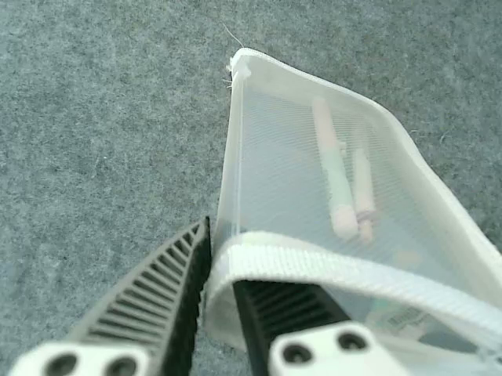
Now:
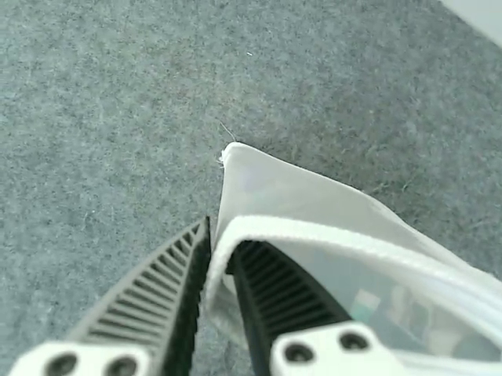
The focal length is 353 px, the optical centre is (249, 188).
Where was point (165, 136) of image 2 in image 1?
[182, 78]
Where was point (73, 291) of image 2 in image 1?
[83, 245]
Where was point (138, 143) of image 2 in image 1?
[153, 86]
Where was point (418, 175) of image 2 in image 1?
[456, 126]
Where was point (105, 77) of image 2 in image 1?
[117, 13]
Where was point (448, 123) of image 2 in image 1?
[487, 71]
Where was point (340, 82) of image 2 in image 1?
[371, 24]
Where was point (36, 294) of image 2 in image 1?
[42, 247]
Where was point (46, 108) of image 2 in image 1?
[54, 45]
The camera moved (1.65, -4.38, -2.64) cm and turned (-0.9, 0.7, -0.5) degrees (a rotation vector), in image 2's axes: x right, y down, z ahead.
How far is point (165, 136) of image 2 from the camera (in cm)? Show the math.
In image 1: (182, 78)
Lens distortion: small
With the camera's turn undone = (182, 78) rotated by (0.9, -0.7, 0.5) degrees = (178, 71)
Disparity in y = 71 - 136 = -65 px
Pixels from centre = 71 - 188 = -117 px
Depth = (focal length * move down - pixels from centre * move ahead) / disparity = (353 * (-4.38) - (-117) * (-2.64)) / (-65) = (-1546.14 - 308.88) / (-65) = -1855.02 / (-65) = 28.5 cm
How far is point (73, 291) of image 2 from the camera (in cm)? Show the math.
In image 1: (83, 245)
Lens distortion: small
With the camera's turn undone = (83, 245) rotated by (0.9, -0.7, 0.5) degrees = (78, 238)
Disparity in y = 238 - 291 = -53 px
Pixels from centre = 238 - 188 = 50 px
Depth = (focal length * move down - pixels from centre * move ahead) / disparity = (353 * (-4.38) - 50 * (-2.64)) / (-53) = (-1546.14 - (-132)) / (-53) = -1414.14 / (-53) = 26.7 cm
